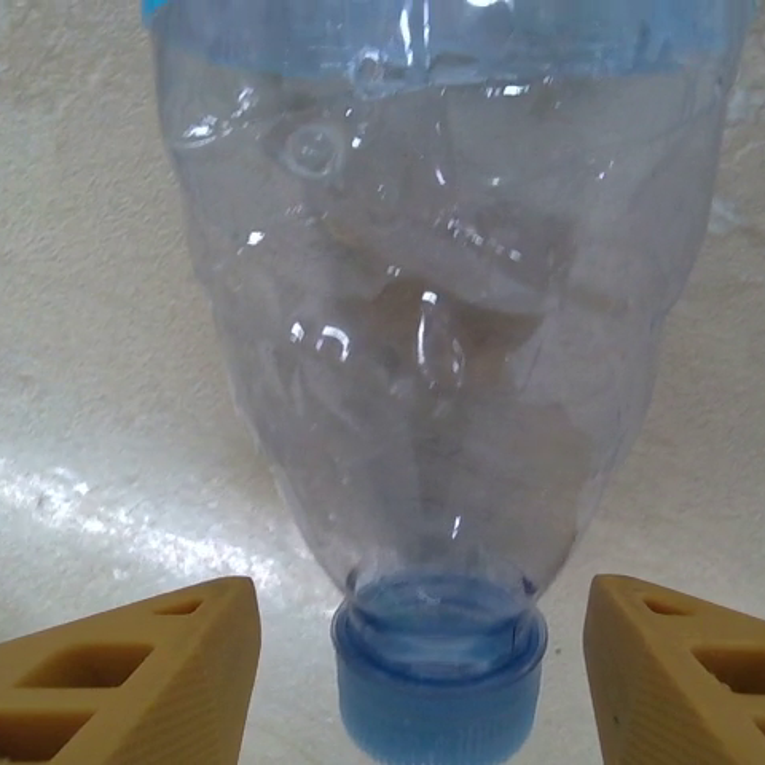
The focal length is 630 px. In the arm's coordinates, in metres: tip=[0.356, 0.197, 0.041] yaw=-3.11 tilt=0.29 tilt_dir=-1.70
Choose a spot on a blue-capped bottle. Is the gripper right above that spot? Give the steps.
Blue-capped bottle: at (448, 195)
Spot straight below the gripper: (423, 605)
Error right in the image ≈ 0.006 m
Error up in the image ≈ 0.062 m
Image right, in the arm's axes = (cos(yaw), sin(yaw)) = (cos(-3.11), sin(-3.11)) = (-1.000, -0.032)
Image up, in the arm's axes = (-sin(yaw), cos(yaw)) = (0.032, -1.000)
Move = error right · image right + error up · image up = 0.006 · (-1.000, -0.032) + 0.062 · (0.032, -1.000) = (-0.004, -0.062) m
New position = tip + move = (0.356, 0.197) + (-0.004, -0.062) = (0.352, 0.135) m
Distance to move = √((-0.004)² + (-0.062)²) = 0.062 m
Lined up (within 0.02 m)? 0.062 ≥ 0.02, so no
